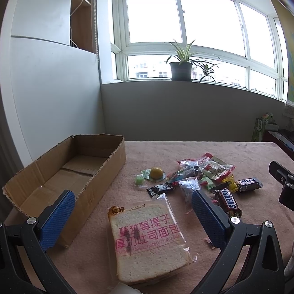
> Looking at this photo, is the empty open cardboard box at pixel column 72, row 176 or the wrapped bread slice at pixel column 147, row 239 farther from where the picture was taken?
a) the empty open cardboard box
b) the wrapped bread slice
a
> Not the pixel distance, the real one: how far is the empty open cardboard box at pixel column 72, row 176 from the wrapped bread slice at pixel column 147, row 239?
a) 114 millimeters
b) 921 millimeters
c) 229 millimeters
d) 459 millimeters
c
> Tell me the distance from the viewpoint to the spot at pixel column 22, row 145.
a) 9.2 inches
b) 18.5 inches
a
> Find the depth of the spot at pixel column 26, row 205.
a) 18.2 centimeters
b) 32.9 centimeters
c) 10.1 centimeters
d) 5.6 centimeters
a
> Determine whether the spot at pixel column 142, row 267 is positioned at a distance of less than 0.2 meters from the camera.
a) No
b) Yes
b
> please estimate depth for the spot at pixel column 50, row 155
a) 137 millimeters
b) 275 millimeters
b
